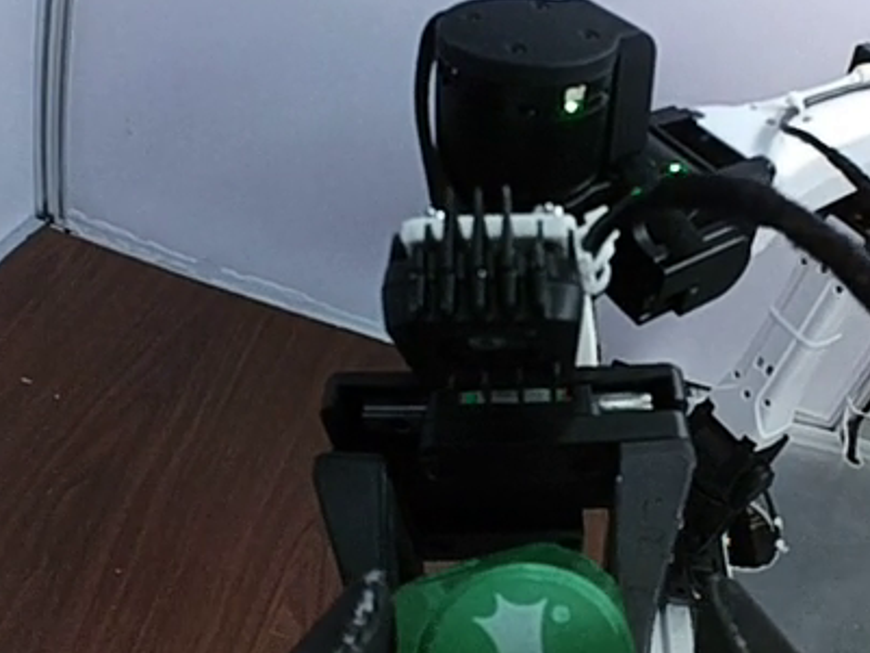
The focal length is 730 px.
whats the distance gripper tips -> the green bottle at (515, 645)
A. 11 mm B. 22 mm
A
